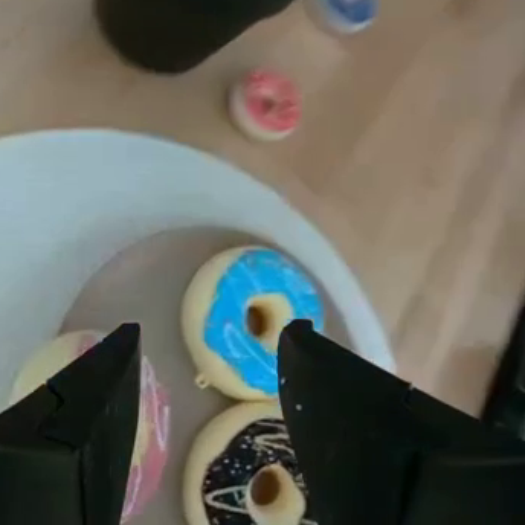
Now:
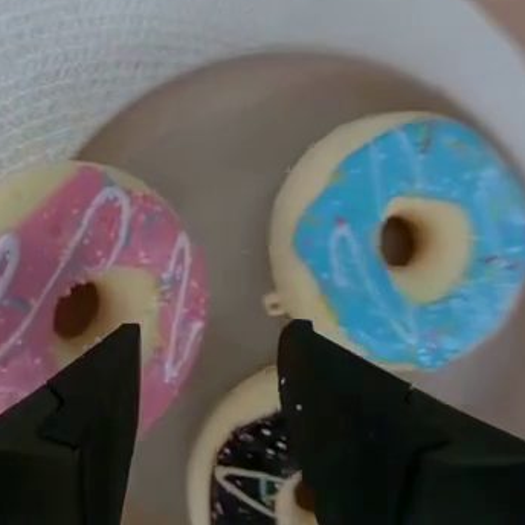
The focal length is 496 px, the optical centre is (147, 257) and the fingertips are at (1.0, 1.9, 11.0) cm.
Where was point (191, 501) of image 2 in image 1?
[194, 523]
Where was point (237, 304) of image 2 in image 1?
[182, 389]
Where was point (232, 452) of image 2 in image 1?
[211, 481]
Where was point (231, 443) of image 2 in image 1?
[209, 476]
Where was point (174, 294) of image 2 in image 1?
[150, 395]
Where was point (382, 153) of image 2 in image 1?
[233, 276]
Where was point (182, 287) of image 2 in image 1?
[153, 389]
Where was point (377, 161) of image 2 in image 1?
[233, 281]
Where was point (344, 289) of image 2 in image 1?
[239, 359]
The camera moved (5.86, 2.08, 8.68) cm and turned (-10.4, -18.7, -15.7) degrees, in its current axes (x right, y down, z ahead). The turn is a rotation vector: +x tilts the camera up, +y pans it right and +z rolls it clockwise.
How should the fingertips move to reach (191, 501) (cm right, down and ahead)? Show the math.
Match in image 1: (194, 523)
Lens distortion: small
Without the rotation = (194, 523) rotated by (10.4, 18.7, 15.7) degrees = (292, 453)
Disparity in x = 292 - 191 = 101 px
Pixels from centre = 292 - 147 = 145 px
Depth = (focal length * move right - pixels from centre * move ahead) / disparity = (496 * 5.86 - 145 * 8.68) / 101 = (2906.56 - 1258.6) / 101 = 1647.96 / 101 = 16.3 cm
Right of the camera = (x - centre x) * depth / focal length = (191 - 147) * 16.3 / 496 = 1.4 cm
Down from the camera = (y - centre y) * depth / focal length = (501 - 257) * 16.3 / 496 = 8.0 cm
From the fingertips = (right, down, depth) - fingertips = (1.4, 8.0, 16.3) - (1.0, 1.9, 11.0) = (0.4, 6.1, 5.3) cm
Between the fingers? no
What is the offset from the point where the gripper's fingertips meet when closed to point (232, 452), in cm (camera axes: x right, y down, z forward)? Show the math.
Match in image 1: (211, 481)
Lens distortion: small
Without the rotation = (211, 481) rotated by (10.4, 18.7, 15.7) degrees = (322, 424)
Disparity in x = 322 - 232 = 90 px
Pixels from centre = 322 - 147 = 175 px
Depth = (focal length * move right - pixels from centre * move ahead) / disparity = (496 * 5.86 - 175 * 8.68) / 90 = (2906.56 - 1519) / 90 = 1387.56 / 90 = 15.4 cm
Right of the camera = (x - centre x) * depth / focal length = (232 - 147) * 15.4 / 496 = 2.6 cm
Down from the camera = (y - centre y) * depth / focal length = (452 - 257) * 15.4 / 496 = 6.1 cm
From the fingertips = (right, down, depth) - fingertips = (2.6, 6.1, 15.4) - (1.0, 1.9, 11.0) = (1.6, 4.2, 4.4) cm
Between the fingers? no
